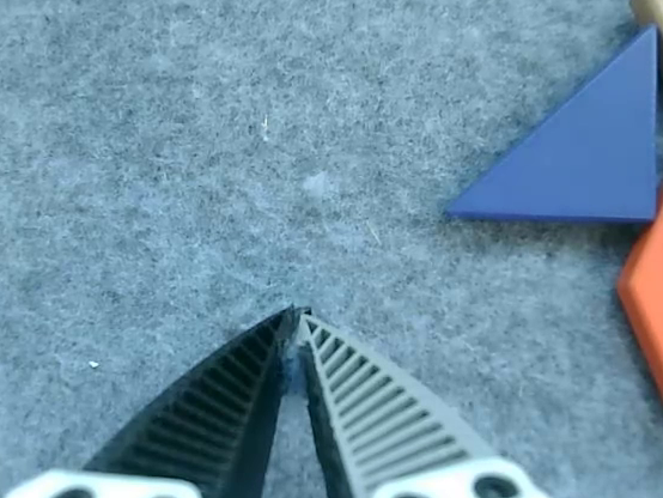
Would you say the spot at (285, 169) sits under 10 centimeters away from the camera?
No
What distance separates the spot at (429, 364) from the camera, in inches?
Roughly 5.3 inches.
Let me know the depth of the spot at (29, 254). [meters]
Estimated at 0.156 meters.
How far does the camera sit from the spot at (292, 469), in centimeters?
The depth is 13.5 centimeters.
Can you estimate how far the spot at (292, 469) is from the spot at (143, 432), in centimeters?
My estimate is 5.6 centimeters.
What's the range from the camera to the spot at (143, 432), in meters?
The depth is 0.090 meters.
